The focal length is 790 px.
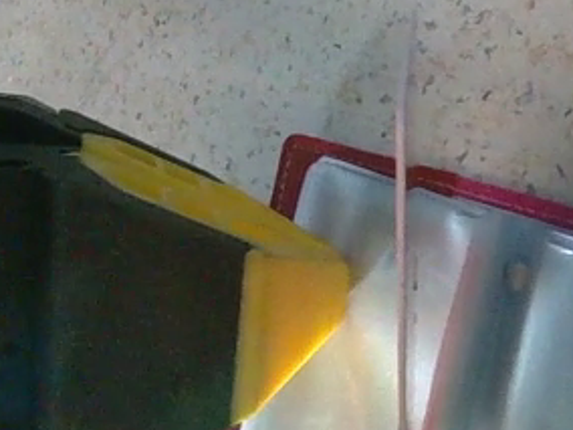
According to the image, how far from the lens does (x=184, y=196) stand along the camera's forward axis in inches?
6.13

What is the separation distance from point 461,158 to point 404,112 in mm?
21

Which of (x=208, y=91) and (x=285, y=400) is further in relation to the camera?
(x=208, y=91)

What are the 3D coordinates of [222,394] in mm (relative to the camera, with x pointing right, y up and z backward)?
(-11, -33, -147)

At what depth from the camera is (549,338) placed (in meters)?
0.140

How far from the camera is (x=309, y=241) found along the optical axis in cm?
17.3

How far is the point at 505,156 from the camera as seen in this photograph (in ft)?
0.527

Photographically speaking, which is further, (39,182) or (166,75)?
(166,75)

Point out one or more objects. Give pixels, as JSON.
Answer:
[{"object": "red credit card", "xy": [402, 265]}]

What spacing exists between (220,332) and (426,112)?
0.072 meters

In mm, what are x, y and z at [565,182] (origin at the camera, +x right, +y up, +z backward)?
(55, 6, -149)

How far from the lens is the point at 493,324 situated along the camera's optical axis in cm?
15.0

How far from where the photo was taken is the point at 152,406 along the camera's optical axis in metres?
0.145

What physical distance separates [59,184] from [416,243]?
74 millimetres

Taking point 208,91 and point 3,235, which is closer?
point 3,235

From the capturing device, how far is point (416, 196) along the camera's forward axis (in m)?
0.172

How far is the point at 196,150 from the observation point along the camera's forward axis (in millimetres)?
251

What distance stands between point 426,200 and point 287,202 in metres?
0.050
